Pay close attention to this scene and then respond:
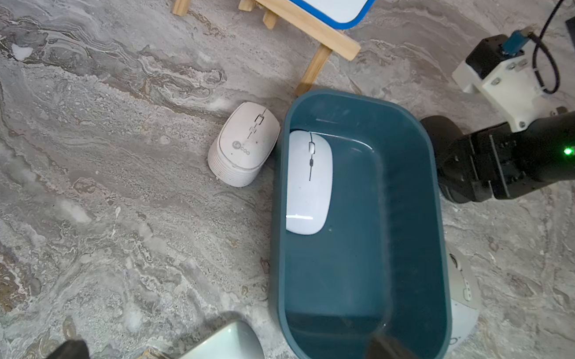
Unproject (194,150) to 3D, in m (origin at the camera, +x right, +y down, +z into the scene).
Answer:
(-0.102, -0.029, 0.310)

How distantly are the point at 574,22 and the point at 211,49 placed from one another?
12.20 inches

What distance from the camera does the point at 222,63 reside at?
34.8cm

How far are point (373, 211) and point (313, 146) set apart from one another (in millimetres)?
106

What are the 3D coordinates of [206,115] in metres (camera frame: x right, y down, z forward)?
(-0.094, -0.068, 0.325)

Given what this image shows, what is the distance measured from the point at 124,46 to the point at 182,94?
0.09 meters

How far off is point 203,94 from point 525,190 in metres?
0.33

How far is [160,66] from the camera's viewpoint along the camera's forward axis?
0.32m

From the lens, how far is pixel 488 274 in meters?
0.41

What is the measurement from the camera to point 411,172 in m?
0.35

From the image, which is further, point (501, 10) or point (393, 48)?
point (501, 10)

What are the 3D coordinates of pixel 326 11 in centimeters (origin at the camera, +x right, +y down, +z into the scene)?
(3.4, -15.0, 29.5)

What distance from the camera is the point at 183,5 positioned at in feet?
1.09

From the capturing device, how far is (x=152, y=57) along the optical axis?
1.044ft

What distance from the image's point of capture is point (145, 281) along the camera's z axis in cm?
26.2

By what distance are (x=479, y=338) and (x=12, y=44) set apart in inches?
23.49

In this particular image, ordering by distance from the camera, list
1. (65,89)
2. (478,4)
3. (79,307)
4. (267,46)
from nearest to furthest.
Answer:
(79,307) → (65,89) → (267,46) → (478,4)

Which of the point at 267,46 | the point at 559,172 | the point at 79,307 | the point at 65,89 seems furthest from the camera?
the point at 267,46

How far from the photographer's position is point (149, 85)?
1.014 feet

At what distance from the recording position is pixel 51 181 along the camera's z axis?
0.25 meters

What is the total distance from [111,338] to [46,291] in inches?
2.78

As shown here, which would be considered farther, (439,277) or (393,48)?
(393,48)

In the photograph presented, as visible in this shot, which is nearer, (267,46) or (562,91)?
(267,46)
